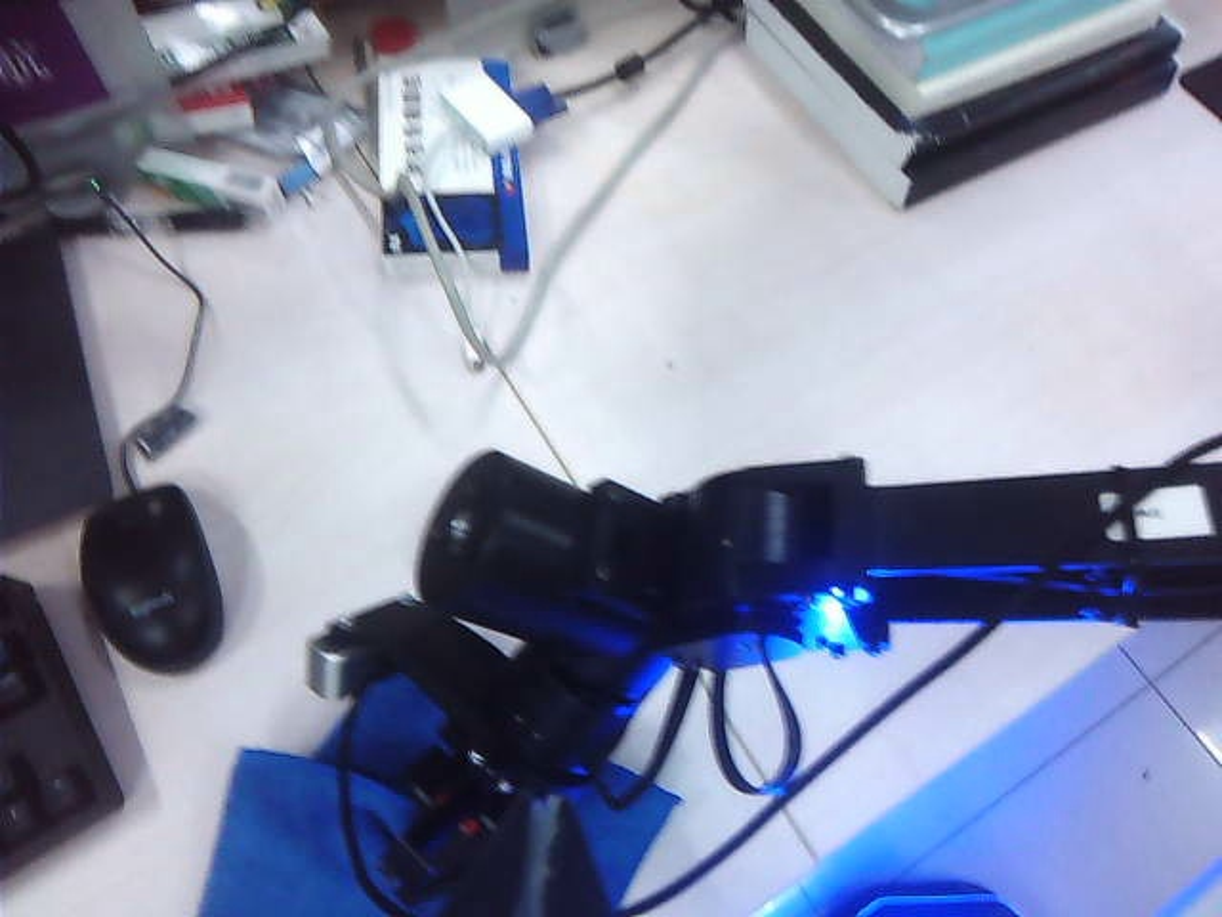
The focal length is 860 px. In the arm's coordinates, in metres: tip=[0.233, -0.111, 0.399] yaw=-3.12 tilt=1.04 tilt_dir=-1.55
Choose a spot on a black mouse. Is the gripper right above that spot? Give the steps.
Black mouse: at (147, 575)
Going straight down, the gripper lands: below the picture
Error right in the picture ~ -0.237 m
Error up in the picture ~ 0.159 m
Picture right, in the arm's axes = (cos(yaw), sin(yaw)) = (cos(-3.12), sin(-3.12)) = (-1.000, -0.022)
Picture up, in the arm's axes = (-sin(yaw), cos(yaw)) = (0.022, -1.000)
Move = error right * picture right + error up * picture up = -0.237 * (-1.000, -0.022) + 0.159 * (0.022, -1.000) = (0.240, -0.154) m
New position = tip + move = (0.233, -0.111) + (0.240, -0.154) = (0.473, -0.265) m
Distance to move = sqrt(0.240**2 + (-0.154)**2) = 0.285 m
Lined up (within 0.02 m)? 0.285 >= 0.02, so no
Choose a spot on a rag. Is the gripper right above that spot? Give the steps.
Rag: at (287, 839)
Going straight down, the gripper lands: below the picture
Error right in the picture ~ -0.144 m
Error up in the picture ~ 0.037 m
Picture right, in the arm's axes = (cos(yaw), sin(yaw)) = (cos(-3.12), sin(-3.12)) = (-1.000, -0.022)
Picture up, in the arm's axes = (-sin(yaw), cos(yaw)) = (0.022, -1.000)
Move = error right * picture right + error up * picture up = -0.144 * (-1.000, -0.022) + 0.037 * (0.022, -1.000) = (0.145, -0.034) m
New position = tip + move = (0.233, -0.111) + (0.145, -0.034) = (0.378, -0.145) m
Distance to move = sqrt(0.145**2 + (-0.034)**2) = 0.149 m
Lined up (within 0.02 m)? 0.149 >= 0.02, so no
